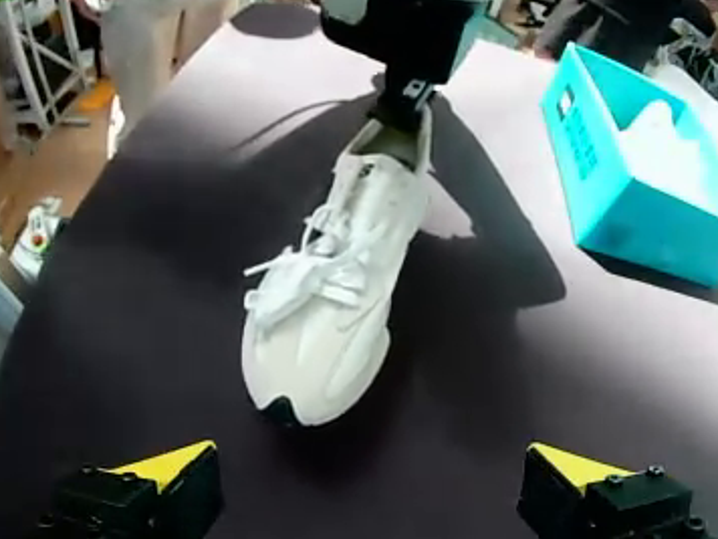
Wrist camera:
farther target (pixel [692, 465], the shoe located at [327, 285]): pixel [692, 465]
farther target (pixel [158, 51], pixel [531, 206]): pixel [158, 51]
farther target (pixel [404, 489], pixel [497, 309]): pixel [497, 309]
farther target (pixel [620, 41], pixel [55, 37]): pixel [55, 37]
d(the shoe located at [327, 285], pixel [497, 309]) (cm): 23.1
